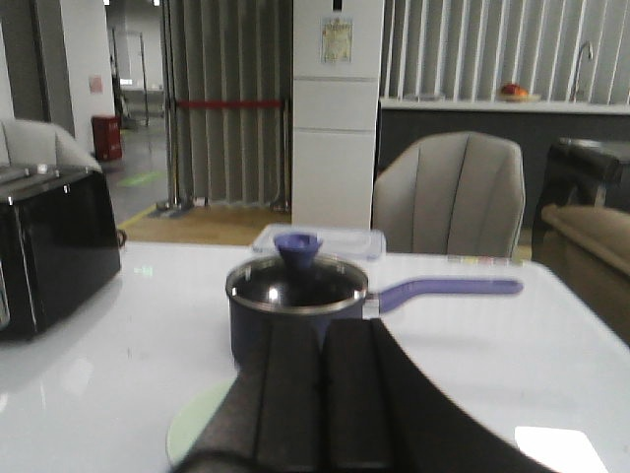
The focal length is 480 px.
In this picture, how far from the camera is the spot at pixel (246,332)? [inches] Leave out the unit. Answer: 21.2
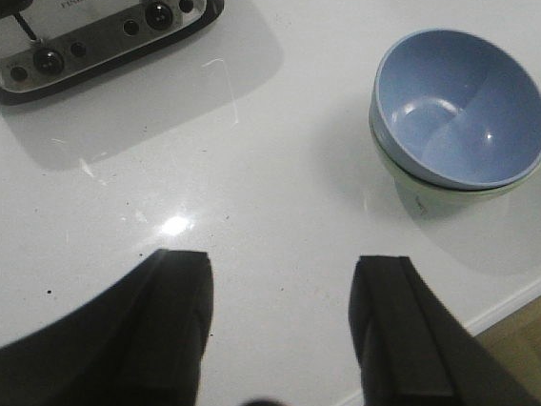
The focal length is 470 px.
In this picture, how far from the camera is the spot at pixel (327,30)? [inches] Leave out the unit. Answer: 19.5
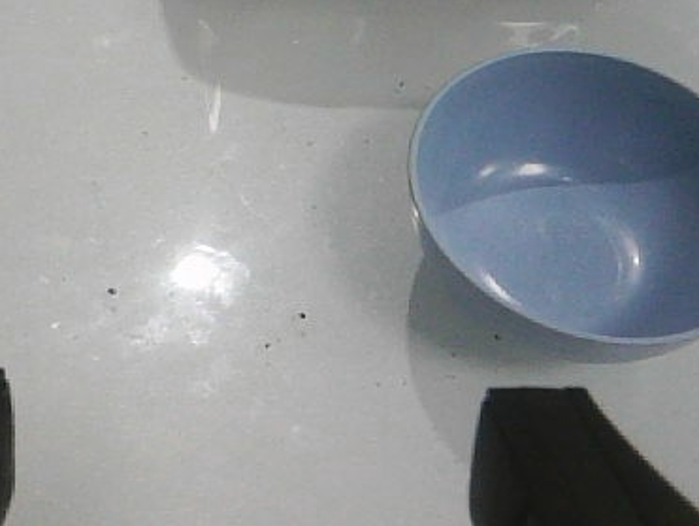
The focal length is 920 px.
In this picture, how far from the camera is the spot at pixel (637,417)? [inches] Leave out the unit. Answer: 14.5
